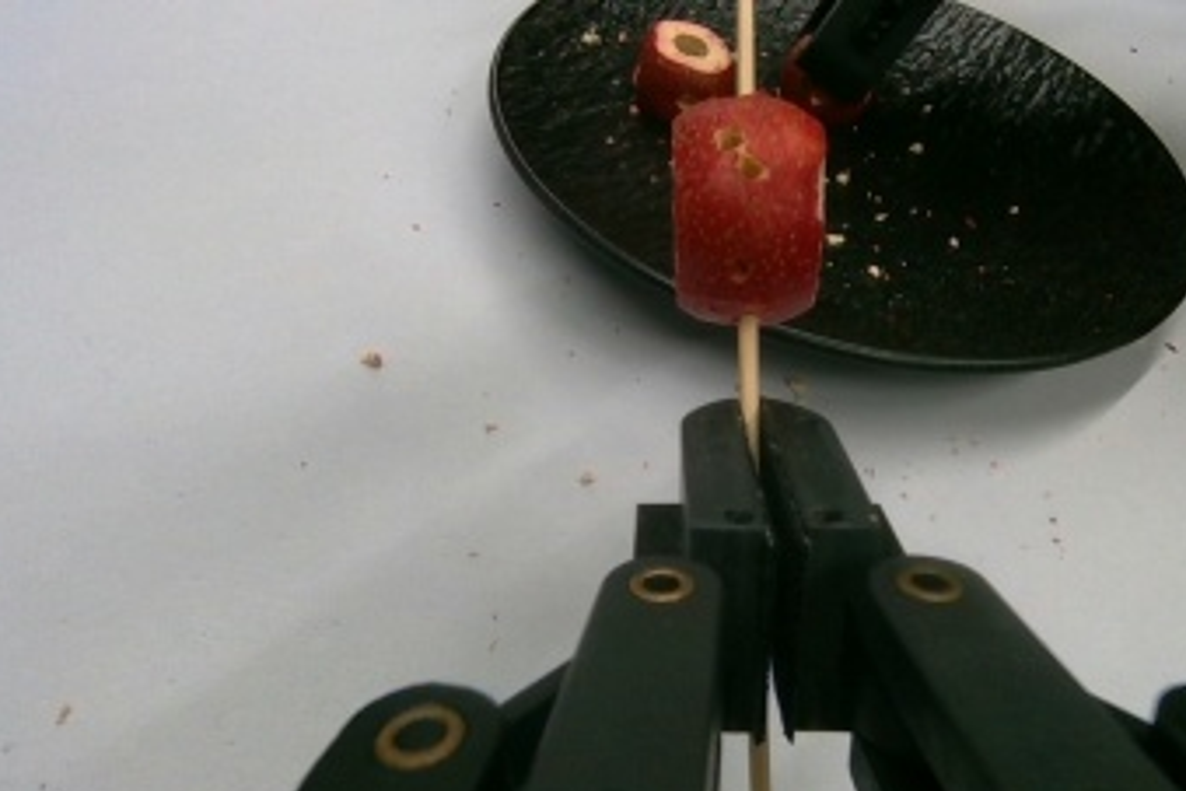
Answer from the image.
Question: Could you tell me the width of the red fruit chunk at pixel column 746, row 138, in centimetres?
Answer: About 1.8 centimetres.

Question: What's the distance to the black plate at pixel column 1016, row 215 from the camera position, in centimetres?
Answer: About 22.4 centimetres.

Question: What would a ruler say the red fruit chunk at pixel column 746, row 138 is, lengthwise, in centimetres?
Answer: About 2.7 centimetres.

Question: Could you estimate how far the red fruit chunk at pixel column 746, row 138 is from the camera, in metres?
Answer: About 0.092 metres.

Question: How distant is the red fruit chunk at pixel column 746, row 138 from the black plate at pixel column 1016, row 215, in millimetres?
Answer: About 164 millimetres.

